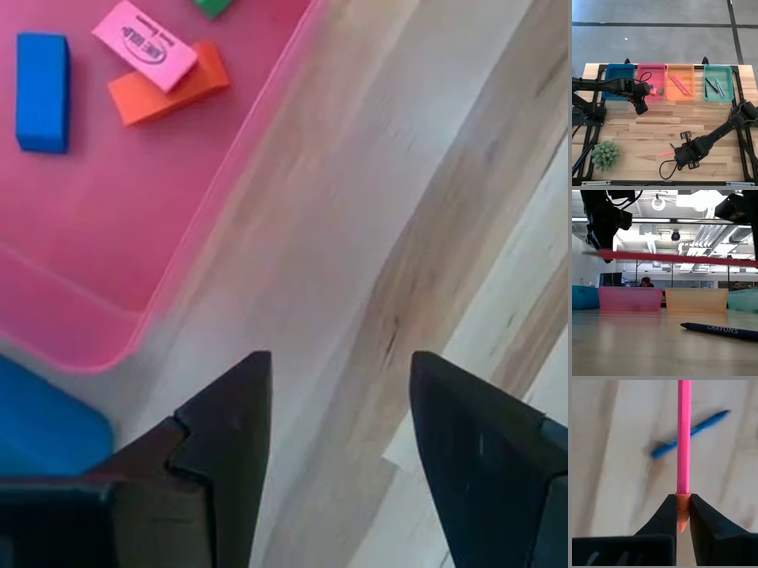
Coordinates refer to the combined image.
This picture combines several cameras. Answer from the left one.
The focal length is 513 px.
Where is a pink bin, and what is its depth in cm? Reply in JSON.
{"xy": [209, 209], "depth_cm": 23.1}
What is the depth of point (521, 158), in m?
0.229
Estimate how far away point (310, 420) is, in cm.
23.8
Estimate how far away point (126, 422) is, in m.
0.238
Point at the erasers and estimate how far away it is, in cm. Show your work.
Position in the image: (41, 92)
Edges: (41, 152), (43, 33)
Span in the image = sqrt((43 - 41)^2 + (152 - 33)^2) = 119 px
Real span: about 5.0 cm
Distance from the camera = focal length * real span / span in the image = 513 * 5.0 / 119 = 21.6 cm
